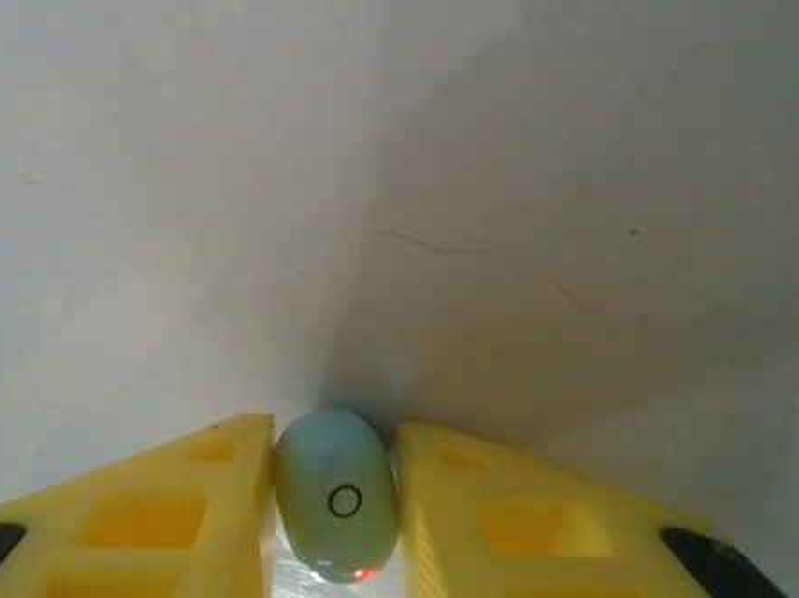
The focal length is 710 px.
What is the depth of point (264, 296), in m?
0.091
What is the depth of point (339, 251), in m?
0.081
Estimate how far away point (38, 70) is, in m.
0.091
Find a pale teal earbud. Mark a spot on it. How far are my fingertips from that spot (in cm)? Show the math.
Where the fingertips would meet: at (339, 450), depth ≈ 9.4 cm
Pale teal earbud: at (335, 486), depth ≈ 8.1 cm
Forward = object depth − fingertip depth = 8.1 − 9.4 = -1.3 cm
Right of the fingertips ≈ -0.1 cm
Down from the fingertips ≈ 0.0 cm
Distance = √(forward² + right² + down²) = √((-1.3)² + (-0.1)² + 0.0²) = 1.3 cm
